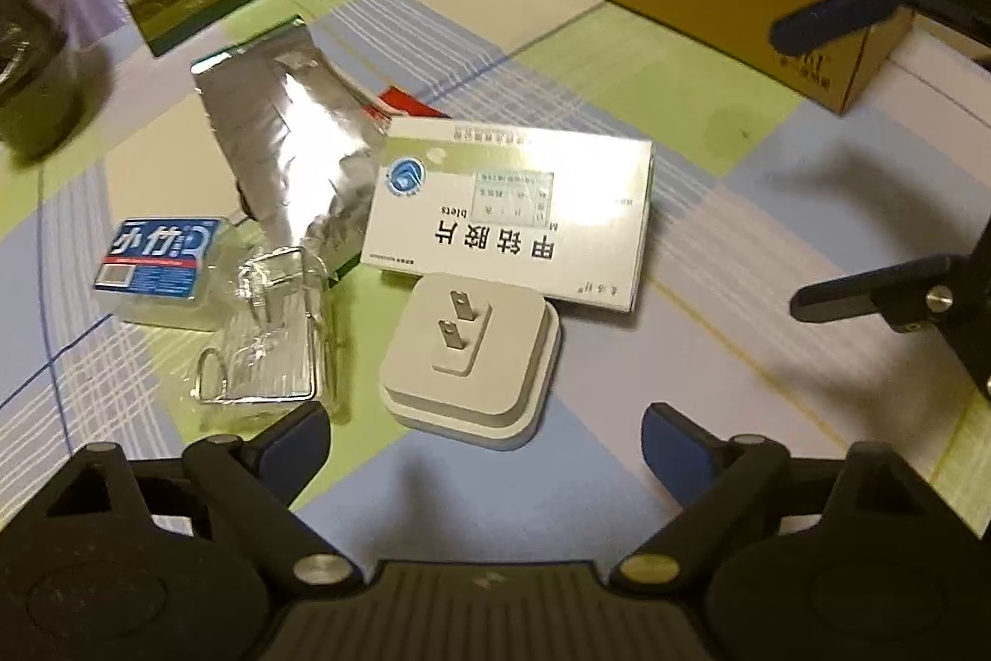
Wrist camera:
- Tallying items from right to left across the image, does the silver foil pouch get tallied before the white plug adapter?
- no
- Sweeping upward from the bottom border of the picture, would the white plug adapter be reached before the silver foil pouch?
- yes
- Say the silver foil pouch is blown leftward. Does it drift toward the middle or the edge of the image?
- the edge
